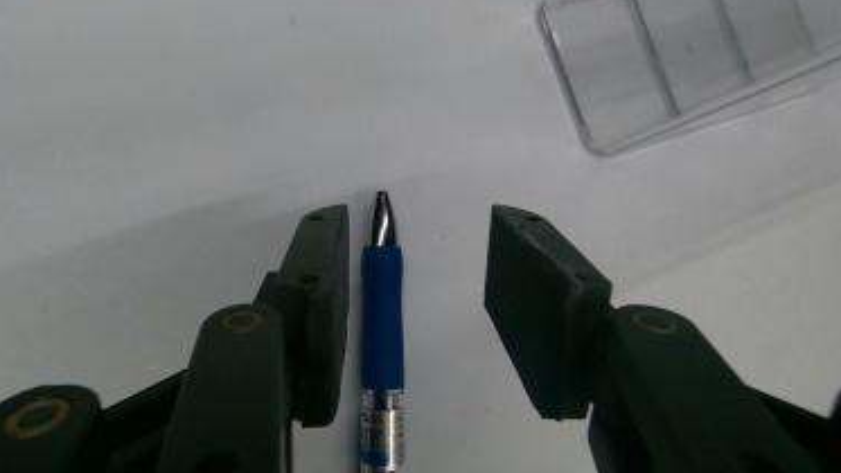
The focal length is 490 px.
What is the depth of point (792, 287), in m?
0.187
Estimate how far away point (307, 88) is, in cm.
14.8
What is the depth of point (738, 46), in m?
0.196
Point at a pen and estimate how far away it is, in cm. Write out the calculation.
Position in the image: (384, 366)
Endpoints: (361, 351), (402, 351)
Apparent size = 402 - 361 = 41 px
Actual size ≈ 1.1 cm
Depth = focal length · actual size / apparent size = 490 · 1.1 / 41 = 13.1 cm
